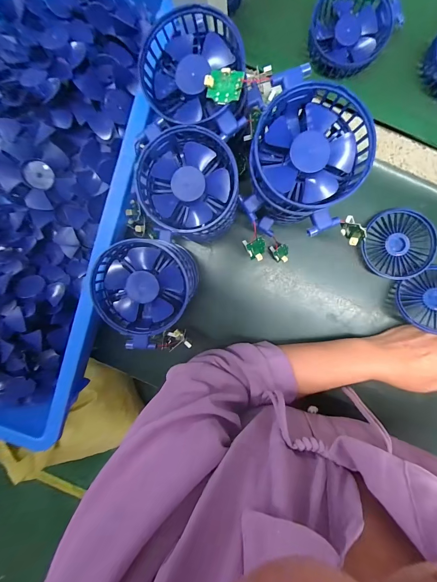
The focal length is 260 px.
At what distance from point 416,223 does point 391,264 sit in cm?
6.0

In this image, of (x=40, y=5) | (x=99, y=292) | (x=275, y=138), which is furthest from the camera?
(x=40, y=5)

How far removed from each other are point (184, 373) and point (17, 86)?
35.3cm

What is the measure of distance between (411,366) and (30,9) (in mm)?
604

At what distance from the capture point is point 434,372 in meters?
0.30

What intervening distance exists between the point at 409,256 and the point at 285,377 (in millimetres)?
225

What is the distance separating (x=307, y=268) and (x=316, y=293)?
3.7cm

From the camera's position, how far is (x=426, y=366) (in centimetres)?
30.3

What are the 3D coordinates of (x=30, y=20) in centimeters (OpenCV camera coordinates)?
(-21.2, -30.5, 29.3)

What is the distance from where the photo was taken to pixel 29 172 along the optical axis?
29.3 centimetres

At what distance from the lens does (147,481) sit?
0.17 m

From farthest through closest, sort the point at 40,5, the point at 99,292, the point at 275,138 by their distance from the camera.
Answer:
1. the point at 40,5
2. the point at 99,292
3. the point at 275,138

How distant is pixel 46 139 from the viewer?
0.918 feet

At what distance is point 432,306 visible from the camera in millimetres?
324

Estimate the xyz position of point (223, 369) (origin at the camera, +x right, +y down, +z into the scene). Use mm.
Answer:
(6, 93, 307)

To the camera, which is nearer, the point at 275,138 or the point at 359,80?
the point at 275,138

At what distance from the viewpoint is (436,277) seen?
33.5 cm

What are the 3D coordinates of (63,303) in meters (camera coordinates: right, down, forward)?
(-0.186, 0.015, 0.312)

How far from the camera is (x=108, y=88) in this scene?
0.27 m

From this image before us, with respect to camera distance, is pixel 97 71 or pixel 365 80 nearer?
pixel 97 71

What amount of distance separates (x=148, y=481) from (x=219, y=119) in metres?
0.28

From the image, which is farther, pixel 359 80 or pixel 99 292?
pixel 359 80

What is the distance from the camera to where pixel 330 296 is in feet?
1.18
